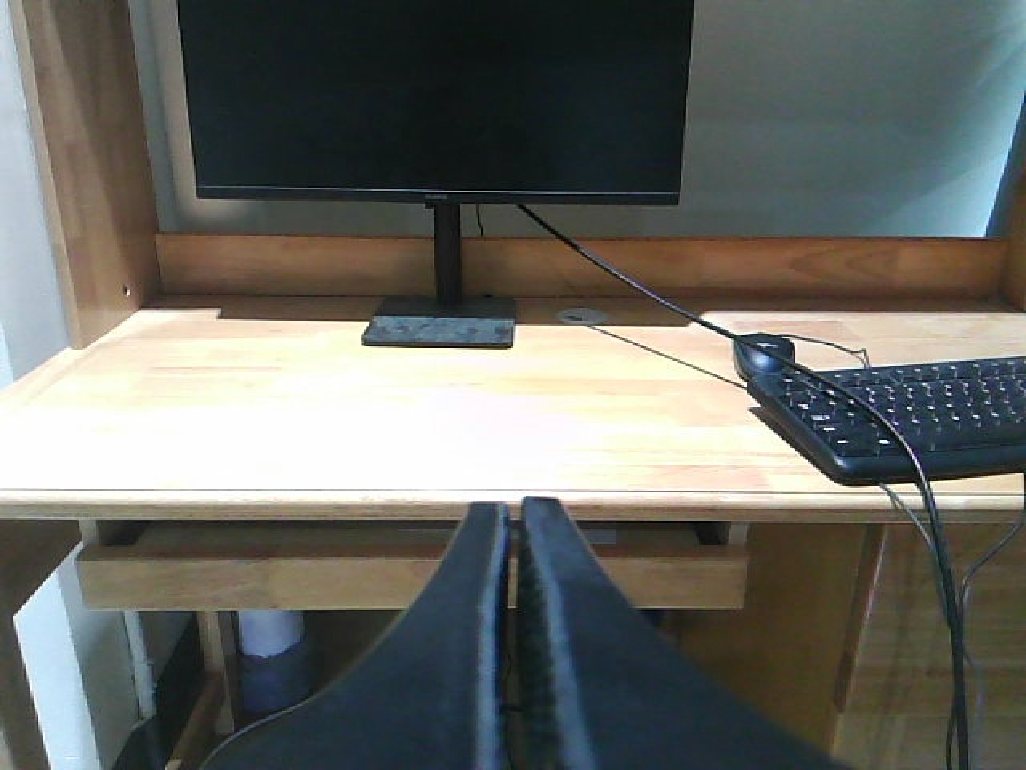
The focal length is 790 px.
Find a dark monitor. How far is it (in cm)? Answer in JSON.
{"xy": [435, 97], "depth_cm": 84.9}
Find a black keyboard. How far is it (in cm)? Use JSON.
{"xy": [914, 417], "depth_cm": 69.6}
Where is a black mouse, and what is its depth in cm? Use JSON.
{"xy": [768, 355], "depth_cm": 80.6}
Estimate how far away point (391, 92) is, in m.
0.85
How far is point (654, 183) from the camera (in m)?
0.91
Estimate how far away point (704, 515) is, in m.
0.62
